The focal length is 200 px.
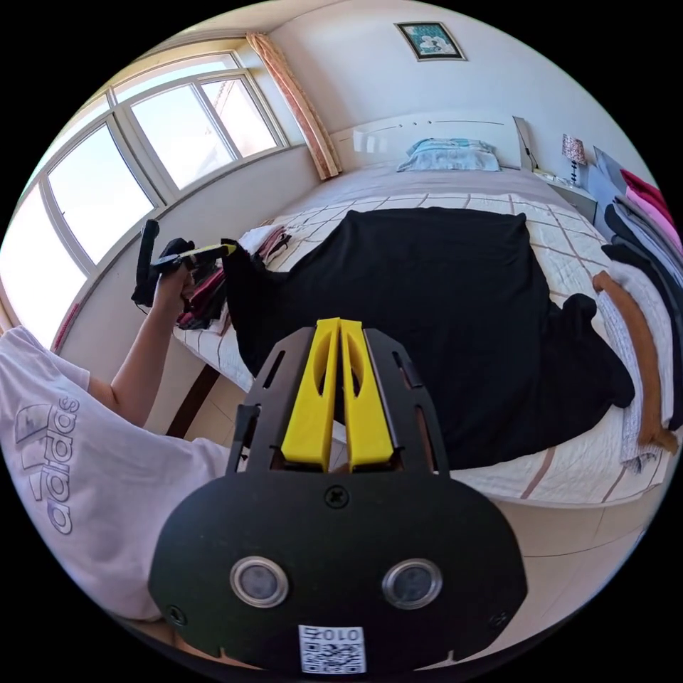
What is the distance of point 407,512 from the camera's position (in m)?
0.04

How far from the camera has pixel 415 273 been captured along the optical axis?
449mm

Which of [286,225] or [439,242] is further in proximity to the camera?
[286,225]

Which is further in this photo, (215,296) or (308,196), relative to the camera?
(308,196)

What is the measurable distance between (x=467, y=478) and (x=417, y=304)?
33.9cm

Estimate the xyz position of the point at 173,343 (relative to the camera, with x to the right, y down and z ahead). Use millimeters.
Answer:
(-1329, -45, 1252)

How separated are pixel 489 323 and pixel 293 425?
1.240 feet

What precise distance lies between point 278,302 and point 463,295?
0.48m

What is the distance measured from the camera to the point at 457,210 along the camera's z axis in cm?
59.5

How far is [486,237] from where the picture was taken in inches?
17.95

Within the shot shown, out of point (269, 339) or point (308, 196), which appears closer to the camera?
point (269, 339)

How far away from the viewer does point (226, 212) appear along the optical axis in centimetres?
124.8

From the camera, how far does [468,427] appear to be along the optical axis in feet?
0.81

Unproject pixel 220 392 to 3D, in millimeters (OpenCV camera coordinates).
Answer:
(-1055, 374, 1523)

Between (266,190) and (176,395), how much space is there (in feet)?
6.57

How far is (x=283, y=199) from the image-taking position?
1592 millimetres

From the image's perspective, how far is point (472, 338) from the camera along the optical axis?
0.30 m

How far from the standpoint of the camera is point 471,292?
0.36m

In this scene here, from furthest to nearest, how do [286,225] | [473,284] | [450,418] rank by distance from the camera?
[286,225] > [473,284] > [450,418]

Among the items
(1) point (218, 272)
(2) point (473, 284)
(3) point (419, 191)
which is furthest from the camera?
(3) point (419, 191)

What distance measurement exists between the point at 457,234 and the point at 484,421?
0.56m

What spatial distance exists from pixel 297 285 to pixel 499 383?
565 millimetres

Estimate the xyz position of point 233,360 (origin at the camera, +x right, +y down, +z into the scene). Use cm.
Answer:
(-33.2, 3.5, 56.0)
